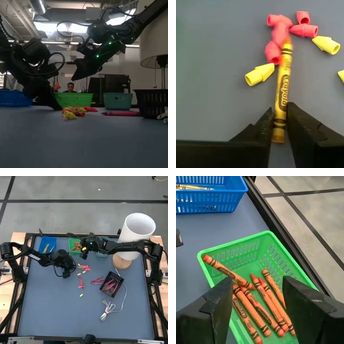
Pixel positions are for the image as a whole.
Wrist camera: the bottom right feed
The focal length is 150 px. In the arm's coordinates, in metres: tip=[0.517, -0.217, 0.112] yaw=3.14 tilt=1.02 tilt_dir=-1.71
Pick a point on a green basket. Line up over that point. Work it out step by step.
Green basket: pixel (248, 260)
Going straight down, the gripper lands at: (233, 323)
Gap right in the picture ≈ 0.017 m
Gap up in the picture ≈ 0.090 m
Picture right, in the arm's axes = (cos(yaw), sin(yaw)) = (cos(3.14), sin(3.14)) = (-1.000, 0.002)
Picture up, in the arm's axes = (-sin(yaw), cos(yaw)) = (-0.002, -1.000)
Move = gap right * picture right + gap up * picture up = 0.017 * (-1.000, 0.002) + 0.090 * (-0.002, -1.000) = (-0.017, -0.090) m
New position = tip + move = (0.517, -0.217) + (-0.017, -0.090) = (0.500, -0.307) m
Length of the move = sqrt((-0.017)^2 + (-0.090)^2) = 0.092 m
Already lined up (within 0.02 m)? 0.092 >= 0.02, so no
